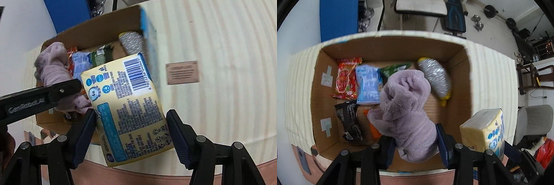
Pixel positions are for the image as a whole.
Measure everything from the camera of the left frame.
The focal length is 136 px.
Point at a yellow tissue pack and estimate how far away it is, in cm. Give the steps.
Location: (127, 103)
Opposite edges: (96, 119), (158, 100)
Size in pixels = √((158 − 96)² + (119 − 100)²) = 65 px
Real size ≈ 5.4 cm
Depth = focal length × real size / size in pixels = 136 × 5.4 / 65 = 11.3 cm
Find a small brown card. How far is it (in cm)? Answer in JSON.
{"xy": [183, 72], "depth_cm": 28.4}
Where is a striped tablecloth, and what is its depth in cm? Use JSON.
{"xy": [232, 58], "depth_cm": 24.1}
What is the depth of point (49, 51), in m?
0.162
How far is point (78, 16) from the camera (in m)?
0.765
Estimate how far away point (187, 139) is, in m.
0.071
